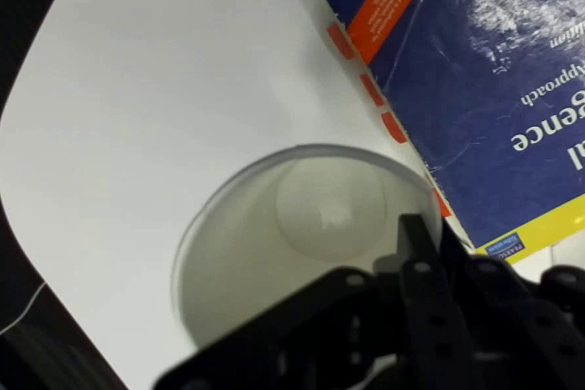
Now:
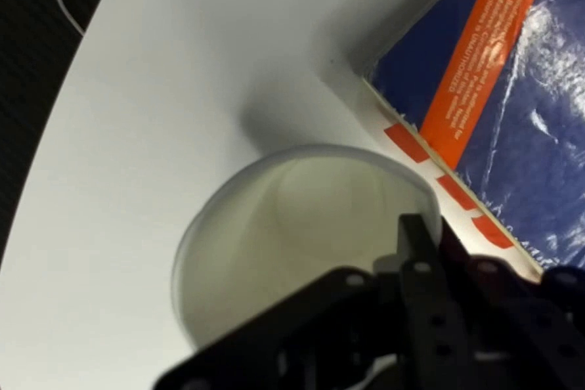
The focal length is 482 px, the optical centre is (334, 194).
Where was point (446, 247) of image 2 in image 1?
on the gripper
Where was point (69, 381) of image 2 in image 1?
[52, 193]
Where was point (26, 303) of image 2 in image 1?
[29, 121]
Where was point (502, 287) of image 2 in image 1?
on the gripper
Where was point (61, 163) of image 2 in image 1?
[76, 9]
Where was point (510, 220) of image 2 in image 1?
[403, 116]
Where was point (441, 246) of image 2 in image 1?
on the gripper
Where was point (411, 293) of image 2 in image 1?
on the gripper
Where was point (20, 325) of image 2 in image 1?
[22, 138]
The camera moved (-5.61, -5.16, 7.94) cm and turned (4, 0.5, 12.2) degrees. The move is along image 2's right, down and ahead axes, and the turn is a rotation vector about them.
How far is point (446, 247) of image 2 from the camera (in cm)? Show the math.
Match in image 1: it moves with the camera, so can't triangulate
Depth by eye ≈ 14.2 cm
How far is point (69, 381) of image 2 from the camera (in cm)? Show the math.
Match in image 1: (52, 193)
Lens distortion: small
Corrected for the turn = (52, 193) rotated by (-4, -0.5, -12.2) degrees = (54, 287)
Parallax in y = 287 - 381 = -94 px
Pixels from centre = 287 - 194 = 93 px
Depth = (focal length · move down - pixels from centre · move ahead) / parallax = (482 · (-5.16) - 93 · 7.94) / (-94) = (-2487.12 - 738.42) / (-94) = -3225.54 / (-94) = 34.3 cm
